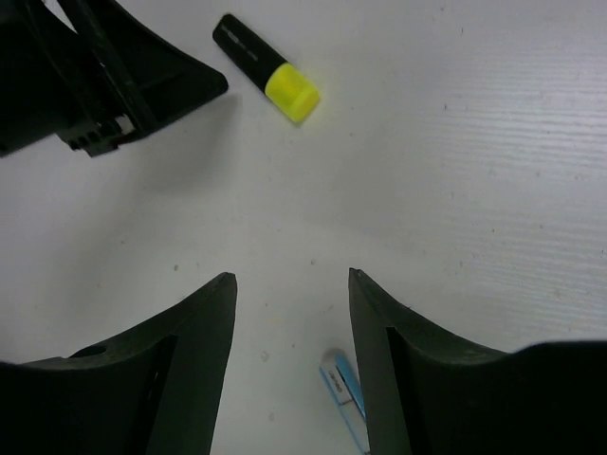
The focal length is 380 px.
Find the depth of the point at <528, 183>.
Around 0.203 m.
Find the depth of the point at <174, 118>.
Around 0.226 m.
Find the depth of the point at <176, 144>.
Around 0.315 m.
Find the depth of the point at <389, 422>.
Around 0.076 m.
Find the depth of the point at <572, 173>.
Around 0.194 m.
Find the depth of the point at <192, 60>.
Around 0.238 m.
